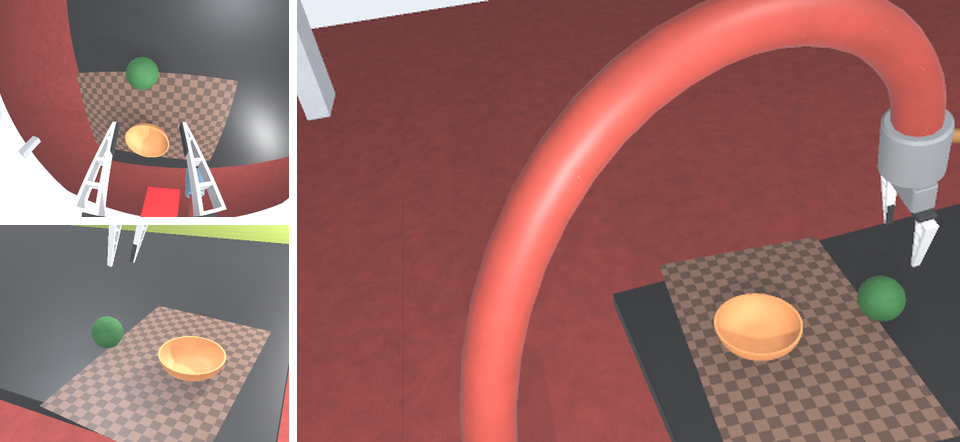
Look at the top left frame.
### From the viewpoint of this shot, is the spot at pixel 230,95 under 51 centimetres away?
Yes.

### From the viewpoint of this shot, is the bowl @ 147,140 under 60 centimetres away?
Yes.

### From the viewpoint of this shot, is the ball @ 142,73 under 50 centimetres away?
Yes.

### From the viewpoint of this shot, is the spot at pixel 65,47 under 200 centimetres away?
Yes.

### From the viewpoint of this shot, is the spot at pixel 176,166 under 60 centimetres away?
Yes.

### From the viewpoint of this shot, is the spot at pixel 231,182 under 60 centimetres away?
No.

